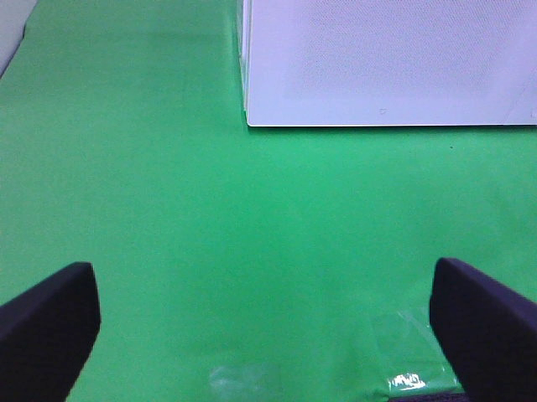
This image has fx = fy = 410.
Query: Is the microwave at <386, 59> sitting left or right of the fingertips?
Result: right
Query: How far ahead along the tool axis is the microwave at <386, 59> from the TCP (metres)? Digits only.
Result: 0.356
